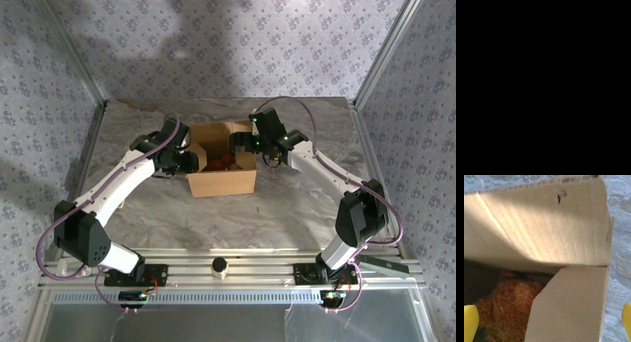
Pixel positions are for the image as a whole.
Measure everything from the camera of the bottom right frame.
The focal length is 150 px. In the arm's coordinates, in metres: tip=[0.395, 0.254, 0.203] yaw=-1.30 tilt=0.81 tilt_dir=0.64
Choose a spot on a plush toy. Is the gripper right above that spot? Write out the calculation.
Plush toy: pixel (509, 312)
Spot straight below the gripper: (561, 309)
Error right in the picture ≈ -0.094 m
Error up in the picture ≈ -0.008 m
Picture right, in the arm's axes = (cos(yaw), sin(yaw)) = (cos(-1.30), sin(-1.30)) = (0.267, -0.964)
Picture up, in the arm's axes = (-sin(yaw), cos(yaw)) = (0.964, 0.267)
Move = error right * picture right + error up * picture up = -0.094 * (0.267, -0.964) + (-0.008) * (0.964, 0.267) = (-0.033, 0.088) m
New position = tip + move = (0.395, 0.254) + (-0.033, 0.088) = (0.362, 0.342) m
Distance to move = sqrt((-0.033)^2 + 0.088^2) = 0.094 m
Lined up (within 0.02 m)? 0.094 >= 0.02, so no
